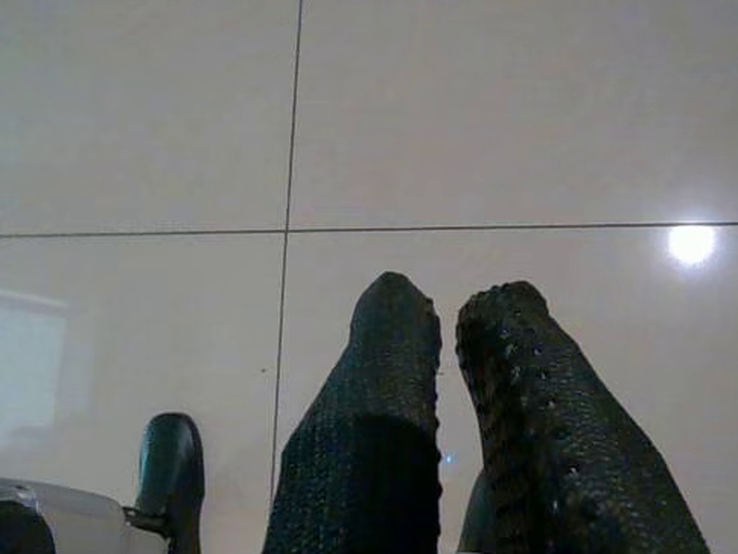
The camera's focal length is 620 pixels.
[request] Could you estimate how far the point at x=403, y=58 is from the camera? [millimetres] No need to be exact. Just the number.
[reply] 739
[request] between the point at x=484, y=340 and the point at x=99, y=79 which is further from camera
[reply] point at x=99, y=79
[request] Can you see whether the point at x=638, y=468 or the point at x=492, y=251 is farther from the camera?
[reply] point at x=492, y=251
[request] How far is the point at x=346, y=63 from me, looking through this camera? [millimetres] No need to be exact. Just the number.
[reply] 754
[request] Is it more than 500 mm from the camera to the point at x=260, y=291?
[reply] yes
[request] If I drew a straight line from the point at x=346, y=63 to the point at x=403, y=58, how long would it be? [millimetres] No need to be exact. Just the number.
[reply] 73
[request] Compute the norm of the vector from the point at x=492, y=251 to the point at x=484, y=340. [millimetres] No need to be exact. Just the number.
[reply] 597
